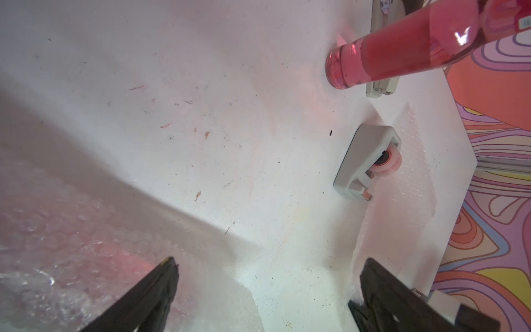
If the robot kept only the left half of the image, would the part of the bubble wrap seen at <74, 256> still be visible? Yes.
With 12 o'clock as straight ahead, which is closer to the direction of the bottle seen at <439, 33> for a viewer at the camera looking where it looks: 3 o'clock or 9 o'clock? 3 o'clock.
With pixel columns counted from the left edge, is the centre column minus the bottle seen at <439, 33>'s column positive or negative? Negative.
